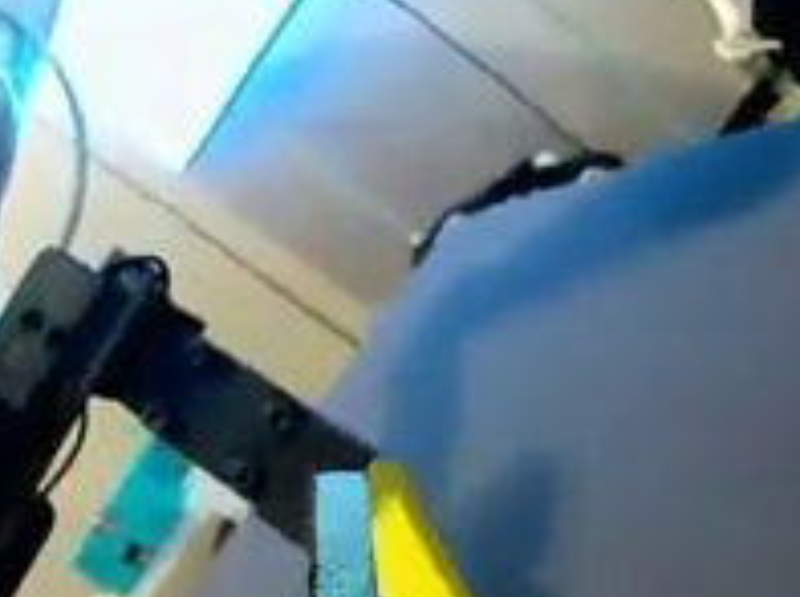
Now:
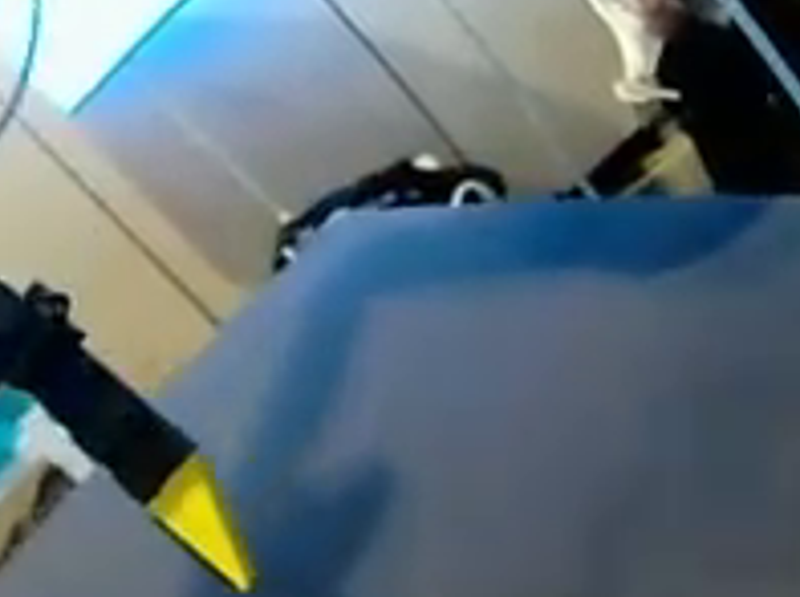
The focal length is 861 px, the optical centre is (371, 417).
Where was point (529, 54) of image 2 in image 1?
[625, 31]
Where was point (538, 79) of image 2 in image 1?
[639, 54]
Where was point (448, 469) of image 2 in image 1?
[560, 460]
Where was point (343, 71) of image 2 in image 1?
[445, 83]
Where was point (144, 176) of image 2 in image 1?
[273, 224]
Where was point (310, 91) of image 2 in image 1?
[417, 108]
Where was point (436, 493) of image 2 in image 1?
[550, 488]
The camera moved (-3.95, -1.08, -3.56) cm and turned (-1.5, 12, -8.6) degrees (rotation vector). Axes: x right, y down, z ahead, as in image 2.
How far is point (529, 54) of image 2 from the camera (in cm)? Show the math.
Match in image 1: (625, 31)
Lens distortion: too large to triangulate
Depth ≈ 211.6 cm
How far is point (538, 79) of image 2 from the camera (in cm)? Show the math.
Match in image 1: (639, 54)
Lens distortion: too large to triangulate
Depth ≈ 214.3 cm
